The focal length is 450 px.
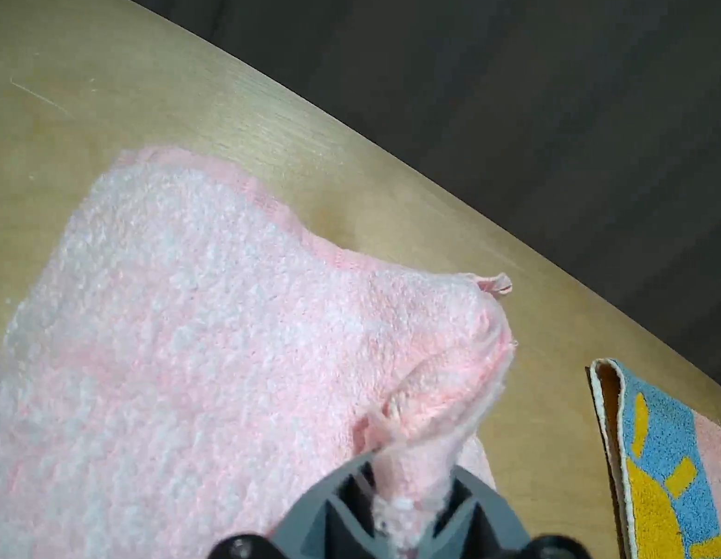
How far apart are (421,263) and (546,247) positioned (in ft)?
2.54

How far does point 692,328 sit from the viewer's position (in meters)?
0.96

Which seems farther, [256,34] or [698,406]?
[256,34]

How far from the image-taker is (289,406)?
146mm

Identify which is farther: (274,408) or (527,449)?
(527,449)

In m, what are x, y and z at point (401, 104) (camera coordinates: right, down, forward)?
(0.075, -0.335, 0.874)

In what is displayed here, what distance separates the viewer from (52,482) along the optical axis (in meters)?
0.10

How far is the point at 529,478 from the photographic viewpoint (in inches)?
7.84

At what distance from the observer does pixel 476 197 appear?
3.086 ft

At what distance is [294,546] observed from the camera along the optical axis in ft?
0.26

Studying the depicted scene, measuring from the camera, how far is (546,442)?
8.76 inches

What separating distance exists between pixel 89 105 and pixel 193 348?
0.512ft

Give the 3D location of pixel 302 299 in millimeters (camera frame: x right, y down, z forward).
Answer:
(-23, 7, 179)

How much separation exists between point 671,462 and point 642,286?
2.672 feet

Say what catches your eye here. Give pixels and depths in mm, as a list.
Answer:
- pale pink towel [185,363]: 142 mm

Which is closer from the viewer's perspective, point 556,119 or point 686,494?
point 686,494

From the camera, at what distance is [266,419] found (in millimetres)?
140

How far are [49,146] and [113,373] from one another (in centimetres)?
12.3
